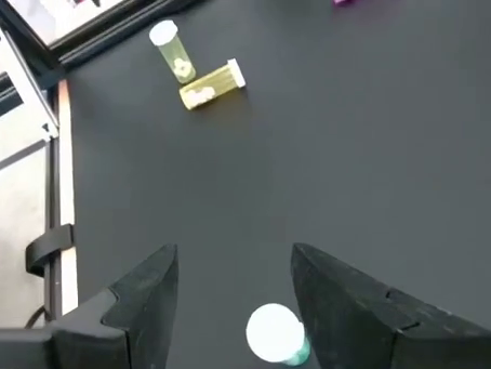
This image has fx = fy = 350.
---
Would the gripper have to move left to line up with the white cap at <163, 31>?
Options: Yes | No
Yes
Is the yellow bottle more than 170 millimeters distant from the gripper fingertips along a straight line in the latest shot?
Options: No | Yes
Yes
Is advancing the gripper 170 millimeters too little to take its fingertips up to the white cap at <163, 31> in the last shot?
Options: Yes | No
Yes
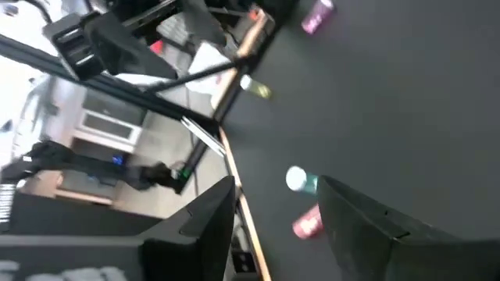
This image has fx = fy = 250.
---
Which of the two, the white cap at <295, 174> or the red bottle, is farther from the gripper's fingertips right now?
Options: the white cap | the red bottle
the red bottle
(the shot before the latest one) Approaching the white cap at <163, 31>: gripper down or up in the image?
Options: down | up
up
